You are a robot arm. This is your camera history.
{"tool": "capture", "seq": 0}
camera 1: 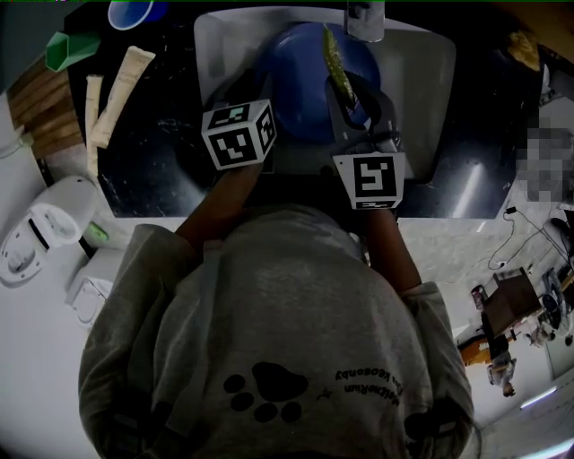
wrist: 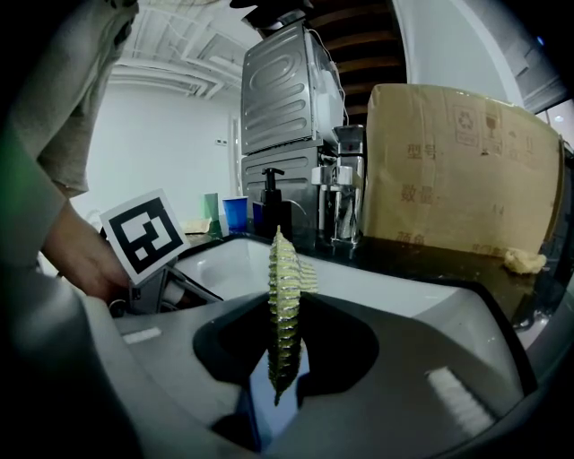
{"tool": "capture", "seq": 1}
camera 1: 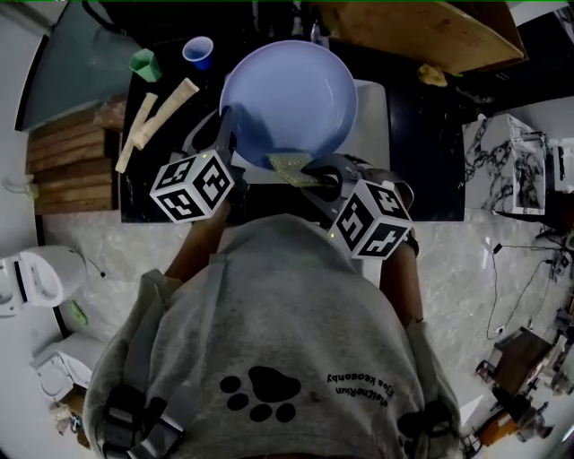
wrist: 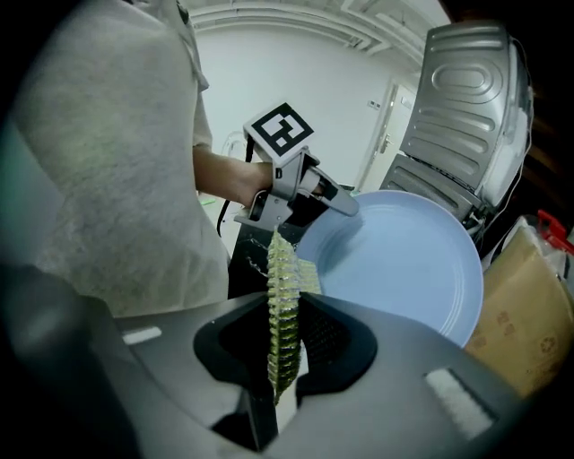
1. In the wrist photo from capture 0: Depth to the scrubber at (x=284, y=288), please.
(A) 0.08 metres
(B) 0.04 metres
(A)
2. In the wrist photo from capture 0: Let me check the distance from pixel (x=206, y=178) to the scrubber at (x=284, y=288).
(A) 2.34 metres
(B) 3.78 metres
(A)
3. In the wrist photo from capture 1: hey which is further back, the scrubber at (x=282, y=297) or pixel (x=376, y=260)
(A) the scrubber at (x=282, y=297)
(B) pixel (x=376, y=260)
(B)
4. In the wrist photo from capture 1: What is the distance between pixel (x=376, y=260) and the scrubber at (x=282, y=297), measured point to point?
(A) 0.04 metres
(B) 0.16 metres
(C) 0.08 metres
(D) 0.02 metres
(B)
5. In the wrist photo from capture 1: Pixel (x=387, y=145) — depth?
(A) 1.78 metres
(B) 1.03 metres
(A)
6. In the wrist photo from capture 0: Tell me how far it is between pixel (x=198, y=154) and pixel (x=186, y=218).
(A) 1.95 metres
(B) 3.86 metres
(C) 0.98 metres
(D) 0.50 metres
(C)
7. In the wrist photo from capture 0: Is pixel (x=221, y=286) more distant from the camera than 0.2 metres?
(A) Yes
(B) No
(A)
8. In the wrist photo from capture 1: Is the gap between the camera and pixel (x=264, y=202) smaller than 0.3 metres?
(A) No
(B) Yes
(B)
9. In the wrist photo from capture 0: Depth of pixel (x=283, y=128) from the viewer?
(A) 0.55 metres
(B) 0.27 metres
(A)
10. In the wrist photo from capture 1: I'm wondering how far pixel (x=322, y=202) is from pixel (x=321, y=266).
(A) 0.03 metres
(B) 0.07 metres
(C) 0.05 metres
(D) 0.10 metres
(D)
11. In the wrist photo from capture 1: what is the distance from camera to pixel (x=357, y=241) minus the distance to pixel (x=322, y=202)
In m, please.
0.03 metres
